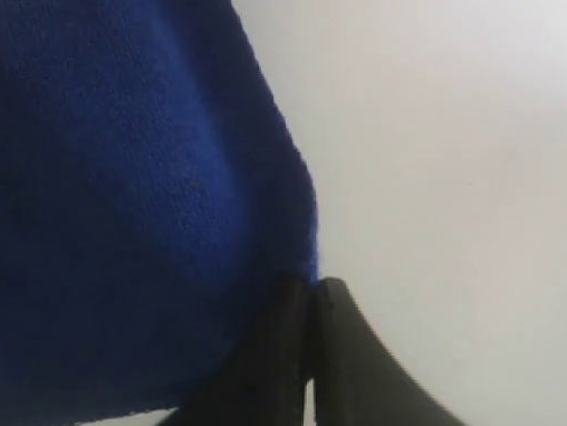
Give the 3D distance separating the point at (429, 87) and the point at (402, 358).
Approximately 12.4 centimeters
How far is the point at (402, 358) from where the picture was taken?
Approximately 25.7 centimeters
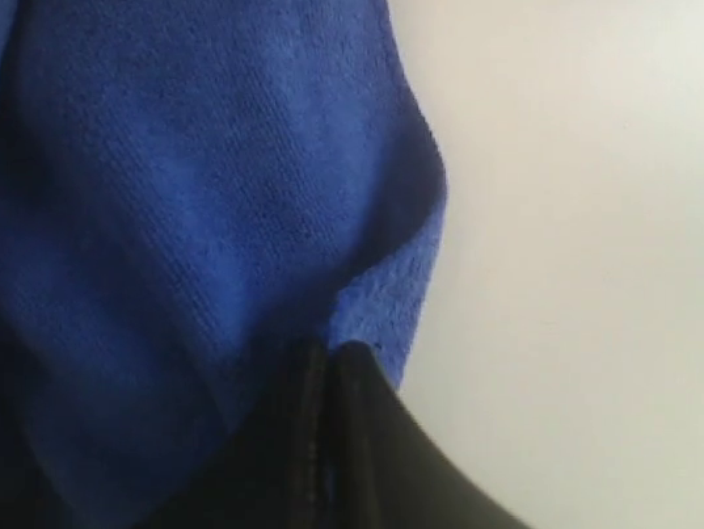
Give the 3D distance separating the point at (195, 19) and the point at (451, 247).
Approximately 9.5 centimeters
How far is the point at (26, 406) from where the picture was taken?
Approximately 13.4 centimeters
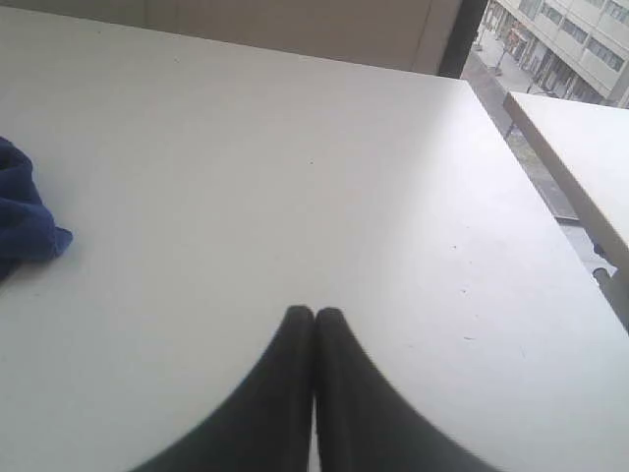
Give the 3D distance separating the point at (389, 302) and the point at (285, 93).
Approximately 32.0 centimeters
How far is the point at (191, 148) from where the picture was taken?
Approximately 44.5 centimeters
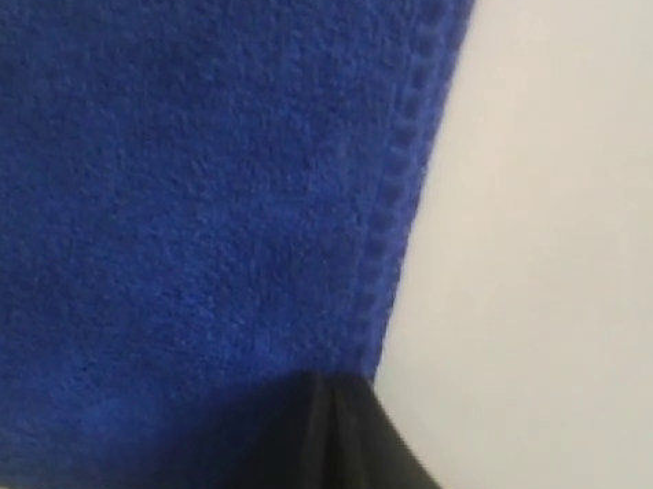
Give the 3D distance separating the point at (303, 67) and the point at (598, 65).
Approximately 5.2 centimeters
How far is the point at (178, 140) from where the picture was taken?
Approximately 11.6 centimeters
